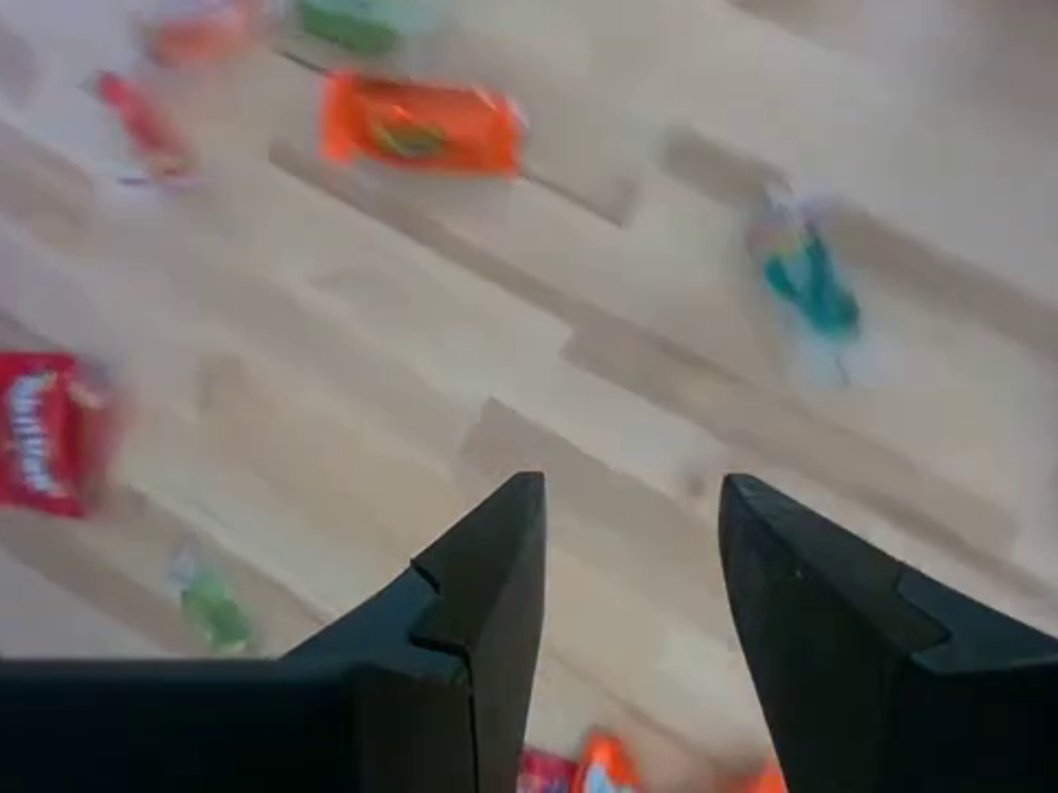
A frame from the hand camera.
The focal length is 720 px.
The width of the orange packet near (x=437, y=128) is 31 mm.
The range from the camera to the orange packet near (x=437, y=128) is 272 mm.
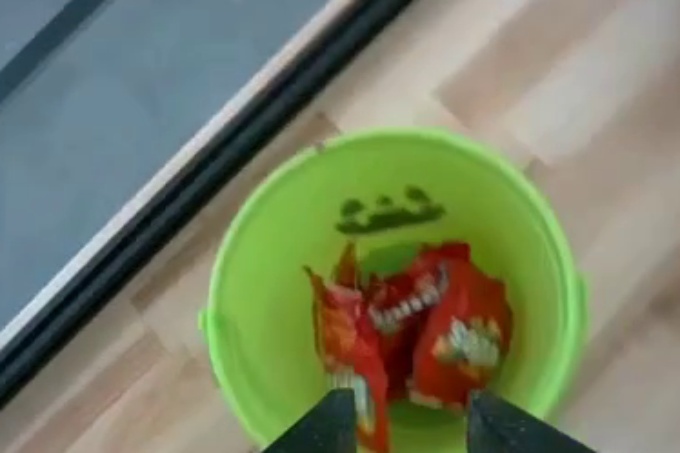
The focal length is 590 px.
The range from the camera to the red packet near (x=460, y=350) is 272 mm.
